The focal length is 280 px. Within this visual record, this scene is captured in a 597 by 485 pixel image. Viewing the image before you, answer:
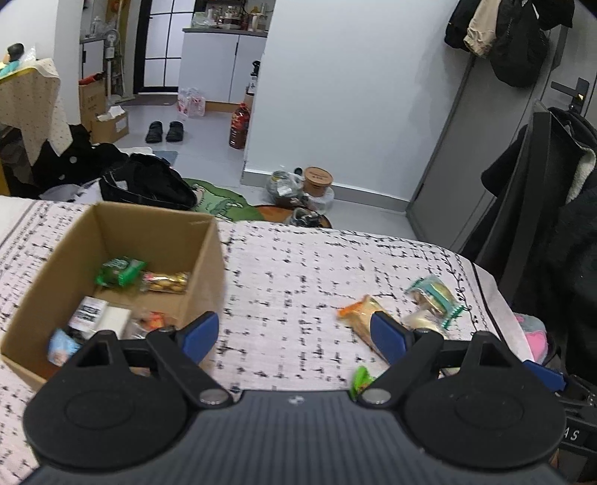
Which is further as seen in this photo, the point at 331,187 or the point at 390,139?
the point at 331,187

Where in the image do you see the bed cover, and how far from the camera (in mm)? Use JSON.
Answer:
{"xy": [298, 269], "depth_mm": 353}

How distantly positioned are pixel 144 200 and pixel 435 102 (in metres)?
1.335

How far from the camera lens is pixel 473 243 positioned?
0.577 metres

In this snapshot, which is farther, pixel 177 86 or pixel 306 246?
pixel 177 86

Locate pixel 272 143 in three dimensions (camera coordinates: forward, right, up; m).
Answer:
(1.263, -0.109, 0.503)

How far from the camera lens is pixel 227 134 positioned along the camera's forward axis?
5.837 feet

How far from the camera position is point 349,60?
97.7cm

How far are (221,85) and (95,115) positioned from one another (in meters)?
1.114

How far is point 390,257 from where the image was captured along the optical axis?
0.402 meters

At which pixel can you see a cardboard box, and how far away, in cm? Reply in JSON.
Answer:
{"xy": [207, 258], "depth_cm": 23.4}

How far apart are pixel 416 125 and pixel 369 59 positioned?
403 millimetres

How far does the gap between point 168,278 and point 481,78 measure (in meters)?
1.385

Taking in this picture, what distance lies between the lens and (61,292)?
19.7 cm

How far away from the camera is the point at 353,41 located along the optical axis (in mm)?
913

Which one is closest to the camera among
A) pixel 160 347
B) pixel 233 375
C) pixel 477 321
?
pixel 160 347

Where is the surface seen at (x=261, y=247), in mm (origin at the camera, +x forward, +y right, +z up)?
(368, -45, 2)

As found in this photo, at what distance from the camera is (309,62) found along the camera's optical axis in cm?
99.4

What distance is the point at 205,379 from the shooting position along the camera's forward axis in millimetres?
66
